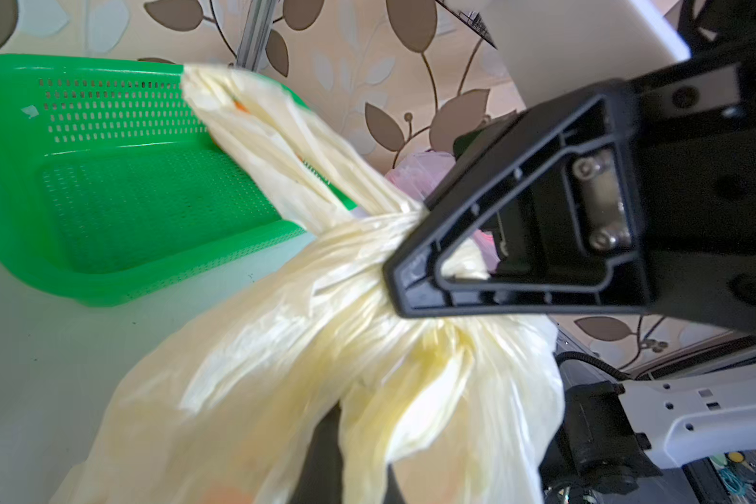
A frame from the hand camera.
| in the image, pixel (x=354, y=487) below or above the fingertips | Below. |
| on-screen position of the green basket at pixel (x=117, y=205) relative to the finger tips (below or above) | Above. |
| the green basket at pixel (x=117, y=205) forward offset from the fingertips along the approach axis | 10.8 inches. |
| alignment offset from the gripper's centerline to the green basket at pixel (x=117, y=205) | 10.4 inches to the left / 2.5 inches down. |
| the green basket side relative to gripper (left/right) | Left. |
